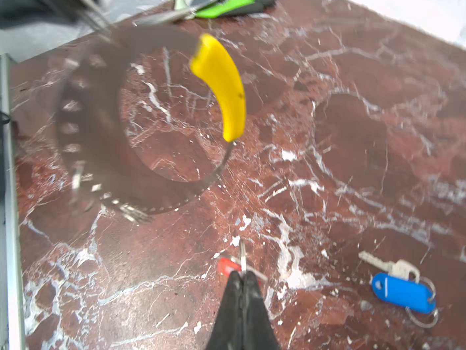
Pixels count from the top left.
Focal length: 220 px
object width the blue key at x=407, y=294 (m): 0.022
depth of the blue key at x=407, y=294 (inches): 8.0
